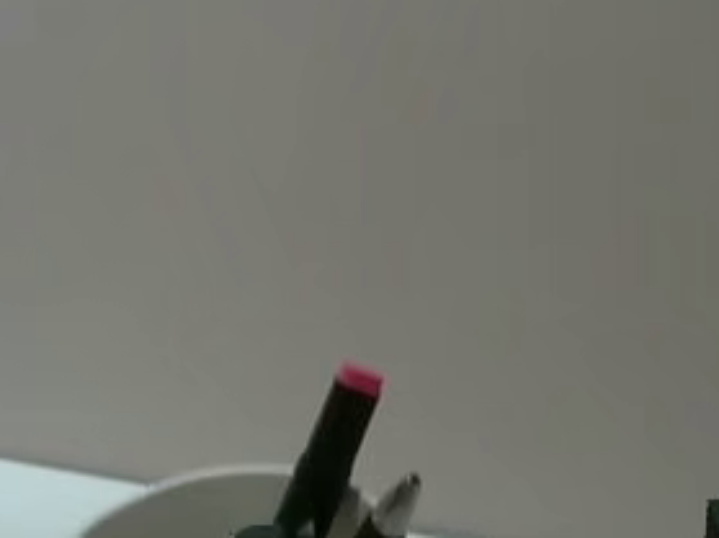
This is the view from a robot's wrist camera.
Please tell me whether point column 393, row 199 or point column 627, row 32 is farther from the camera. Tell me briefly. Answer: It's point column 393, row 199.
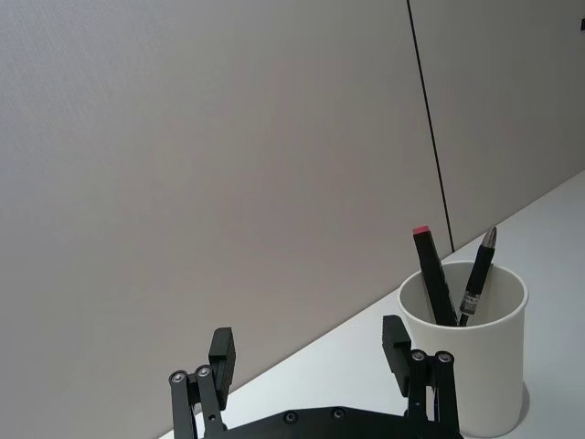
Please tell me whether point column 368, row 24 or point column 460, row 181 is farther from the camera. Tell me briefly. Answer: It's point column 460, row 181.
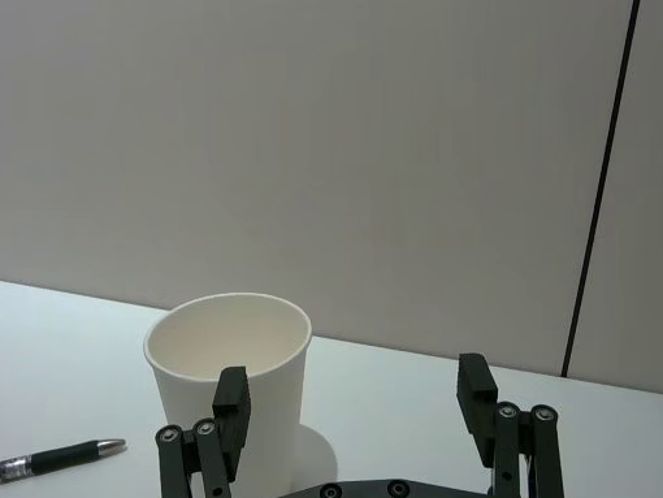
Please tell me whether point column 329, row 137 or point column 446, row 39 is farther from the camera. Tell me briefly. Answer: It's point column 329, row 137.
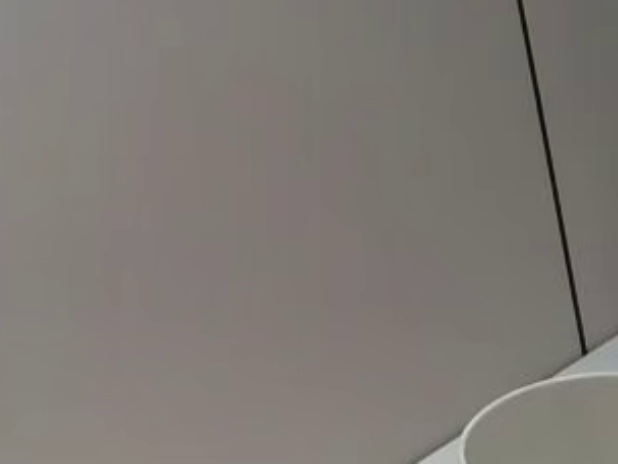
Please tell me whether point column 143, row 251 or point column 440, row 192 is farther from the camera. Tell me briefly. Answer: It's point column 440, row 192.
